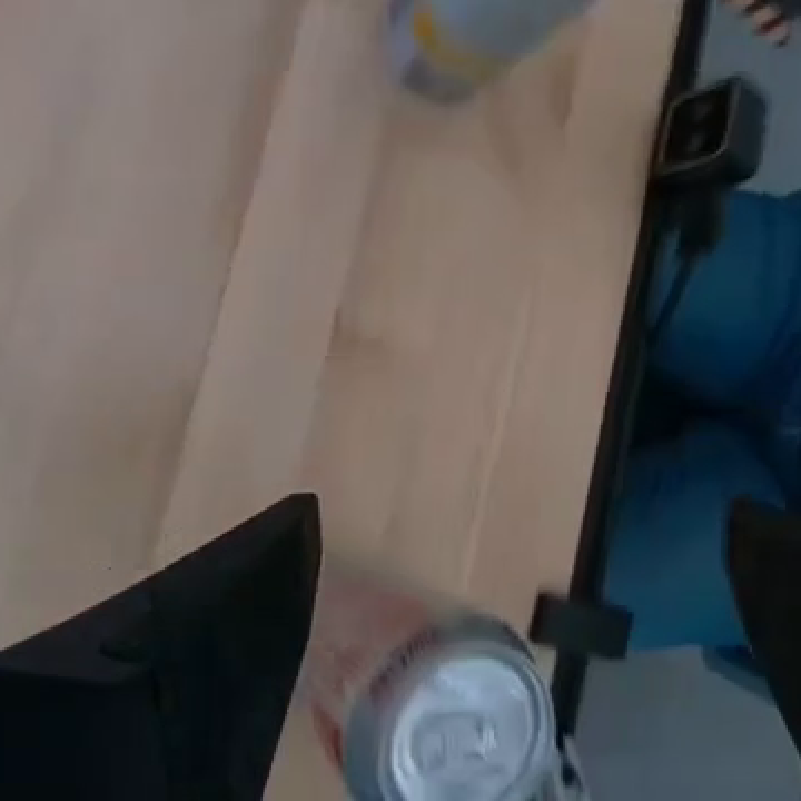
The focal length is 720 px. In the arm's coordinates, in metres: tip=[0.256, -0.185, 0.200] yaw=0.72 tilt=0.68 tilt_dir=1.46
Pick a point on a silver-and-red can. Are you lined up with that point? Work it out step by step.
Silver-and-red can: pixel (430, 699)
Going straight down, the gripper lands at: (230, 498)
Offset right in the picture ≈ 0.028 m
Offset up in the picture ≈ -0.052 m
Picture right, in the arm's axes = (cos(yaw), sin(yaw)) = (cos(0.72), sin(0.72)) = (0.752, 0.659)
Picture up, in the arm's axes = (-sin(yaw), cos(yaw)) = (-0.659, 0.752)
Move = offset right × picture right + offset up × picture up = 0.028 × (0.752, 0.659) + (-0.052) × (-0.659, 0.752) = (0.055, -0.021) m
New position = tip + move = (0.256, -0.185) + (0.055, -0.021) = (0.311, -0.206) m
Distance to move = √(0.055² + (-0.021)²) = 0.059 m
Lined up (within 0.02 m)? 0.059 ≥ 0.02, so no
